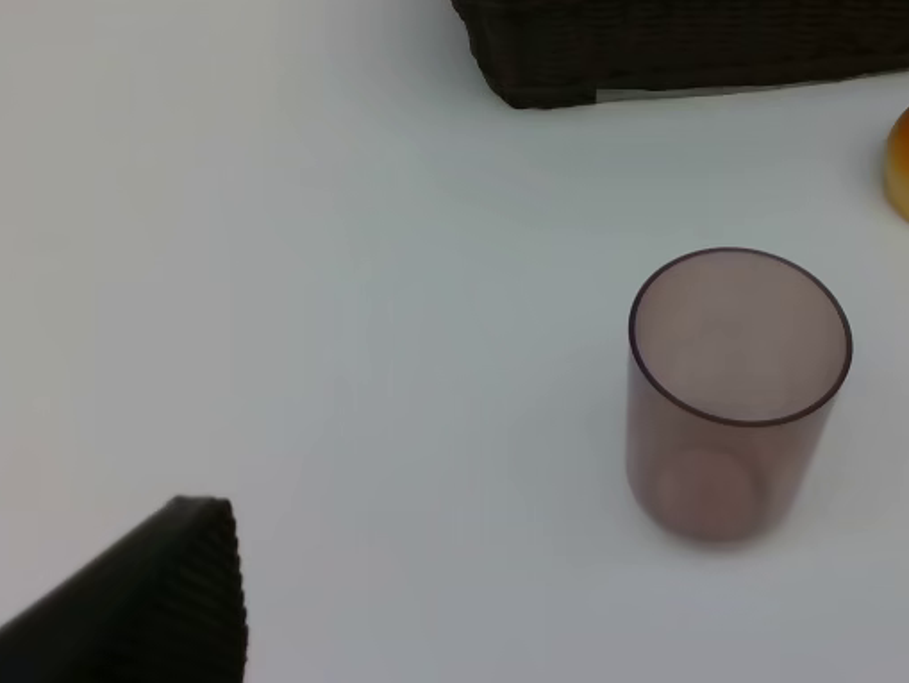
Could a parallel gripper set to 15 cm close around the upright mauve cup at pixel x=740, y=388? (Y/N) Y
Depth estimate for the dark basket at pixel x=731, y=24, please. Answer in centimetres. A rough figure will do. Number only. 50
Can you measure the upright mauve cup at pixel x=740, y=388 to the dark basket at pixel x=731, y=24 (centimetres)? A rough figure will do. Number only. 19
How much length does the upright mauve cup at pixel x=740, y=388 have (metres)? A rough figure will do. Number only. 0.10
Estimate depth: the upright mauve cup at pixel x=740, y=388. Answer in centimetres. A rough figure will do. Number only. 39
